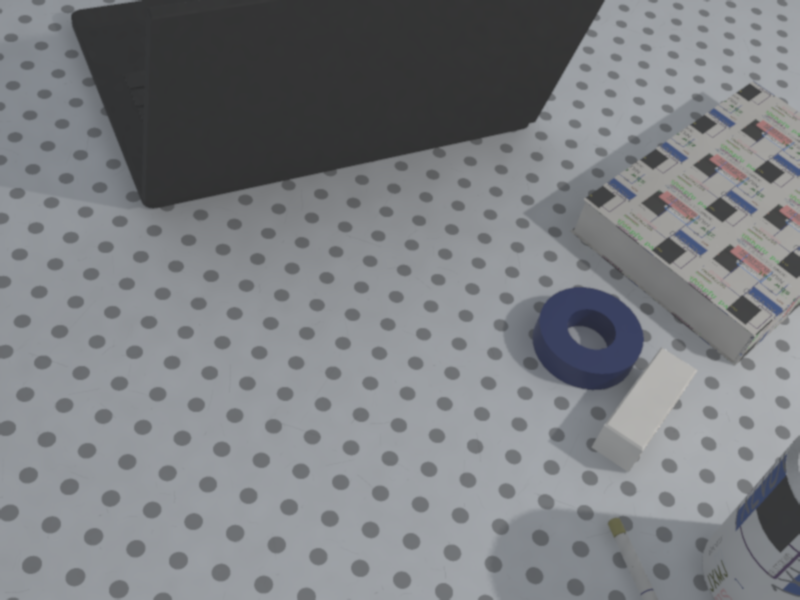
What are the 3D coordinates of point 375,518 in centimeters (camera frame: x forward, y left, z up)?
(60.5, 1.4, -12.4)

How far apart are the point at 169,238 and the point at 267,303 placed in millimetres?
83

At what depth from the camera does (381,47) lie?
649mm

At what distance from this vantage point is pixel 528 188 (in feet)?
2.573

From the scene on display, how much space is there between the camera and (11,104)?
2.494ft

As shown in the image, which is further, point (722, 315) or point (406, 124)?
point (406, 124)

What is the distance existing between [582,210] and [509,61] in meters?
0.115

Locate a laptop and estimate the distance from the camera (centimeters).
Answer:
(315,82), 65.6 centimeters

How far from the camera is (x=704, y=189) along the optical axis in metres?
0.760

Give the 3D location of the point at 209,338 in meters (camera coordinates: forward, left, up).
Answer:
(0.663, 0.118, -0.024)

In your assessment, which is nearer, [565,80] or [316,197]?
[316,197]

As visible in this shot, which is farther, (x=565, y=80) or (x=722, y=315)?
(x=565, y=80)

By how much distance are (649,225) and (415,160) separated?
176 millimetres

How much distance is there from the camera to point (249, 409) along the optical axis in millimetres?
636

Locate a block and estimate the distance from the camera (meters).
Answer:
(644, 409), 0.643 meters

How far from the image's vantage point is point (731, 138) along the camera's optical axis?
0.799 meters

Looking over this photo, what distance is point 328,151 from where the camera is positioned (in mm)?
738

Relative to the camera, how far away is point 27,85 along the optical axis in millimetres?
774
